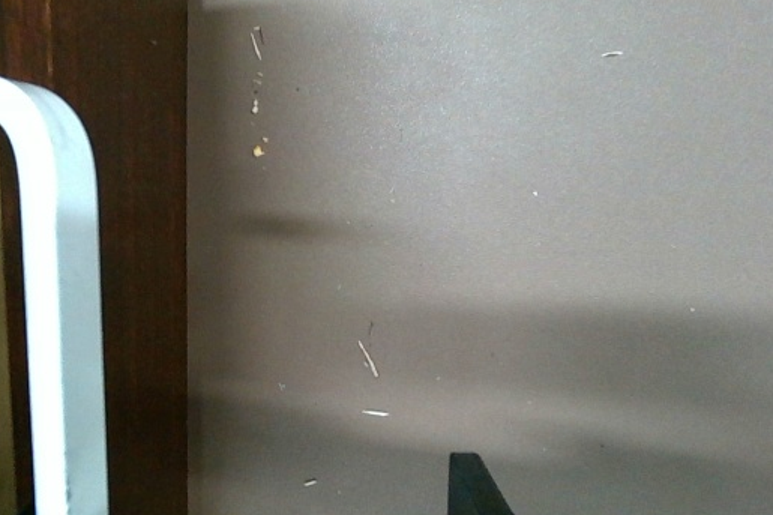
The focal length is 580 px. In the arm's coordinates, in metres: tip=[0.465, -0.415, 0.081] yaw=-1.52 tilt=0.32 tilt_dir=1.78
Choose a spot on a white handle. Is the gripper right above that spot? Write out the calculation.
White handle: at (42, 126)
Spot straight below the gripper: (357, 363)
Offset right in the picture ≈ -0.023 m
Offset up in the picture ≈ 0.092 m
Picture right, in the arm's axes = (cos(yaw), sin(yaw)) = (cos(-1.52), sin(-1.52)) = (0.051, -0.999)
Picture up, in the arm's axes = (-sin(yaw), cos(yaw)) = (0.999, 0.051)
Move = offset right · picture right + offset up · picture up = -0.023 · (0.051, -0.999) + 0.092 · (0.999, 0.051) = (0.091, 0.028) m
New position = tip + move = (0.465, -0.415) + (0.091, 0.028) = (0.556, -0.387) m
Distance to move = √(0.091² + 0.028²) = 0.095 m
Lined up (within 0.02 m)? 0.095 ≥ 0.02, so no
